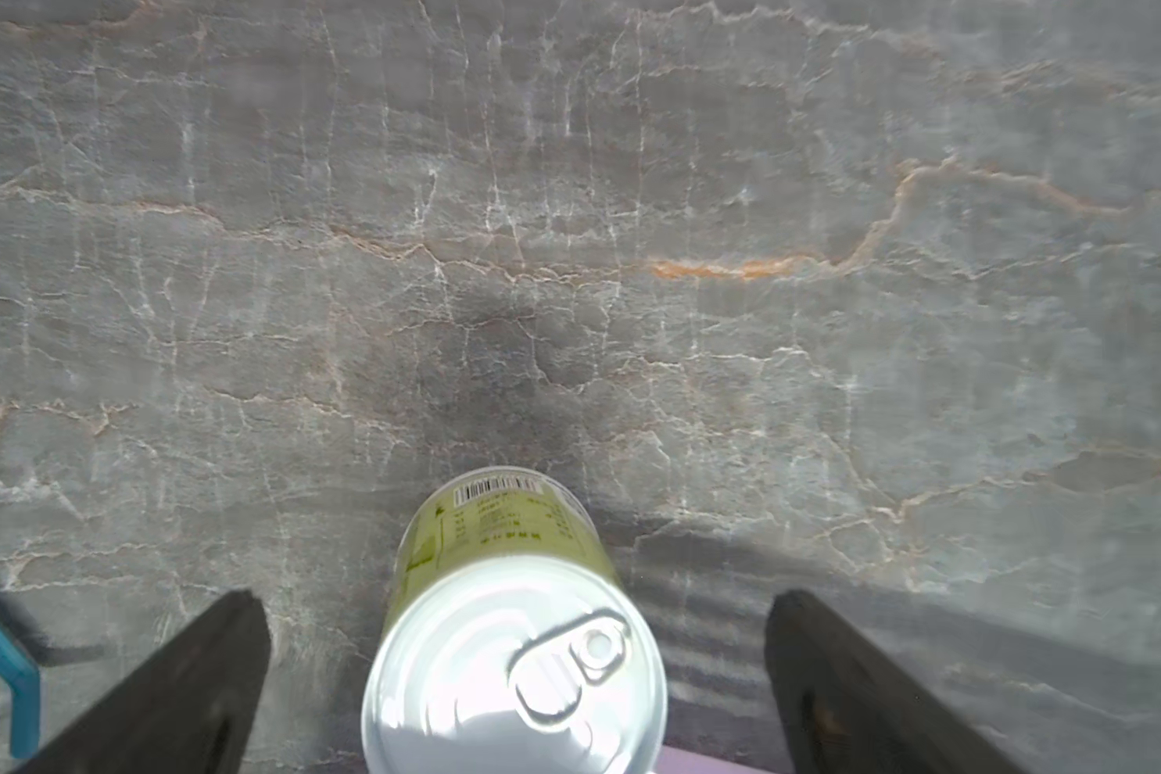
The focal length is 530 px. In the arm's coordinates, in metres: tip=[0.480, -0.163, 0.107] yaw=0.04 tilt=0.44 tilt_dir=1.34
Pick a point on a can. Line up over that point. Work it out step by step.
Can: pixel (519, 683)
Going straight down, the gripper lands at: (487, 514)
Error right in the picture ≈ 0.007 m
Error up in the picture ≈ -0.035 m
Picture right, in the arm's axes = (cos(yaw), sin(yaw)) = (cos(0.04), sin(0.04)) = (0.999, 0.040)
Picture up, in the arm's axes = (-sin(yaw), cos(yaw)) = (-0.040, 0.999)
Move = error right × picture right + error up × picture up = 0.007 × (0.999, 0.040) + (-0.035) × (-0.040, 0.999) = (0.008, -0.035) m
Target = tip + move = (0.480, -0.163) + (0.008, -0.035) = (0.488, -0.198) m
Length of the move = √(0.008² + (-0.035)²) = 0.036 m
Lined up to begin with (within 0.02 m)? 0.036 ≥ 0.02, so no
